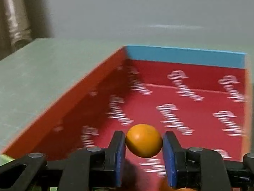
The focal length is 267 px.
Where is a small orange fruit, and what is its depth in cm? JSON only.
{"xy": [144, 140], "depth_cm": 13.2}
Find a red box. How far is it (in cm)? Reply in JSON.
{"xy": [180, 98], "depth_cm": 33.5}
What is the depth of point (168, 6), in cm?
56.4
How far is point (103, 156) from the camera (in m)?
0.10
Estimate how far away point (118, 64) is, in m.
0.35
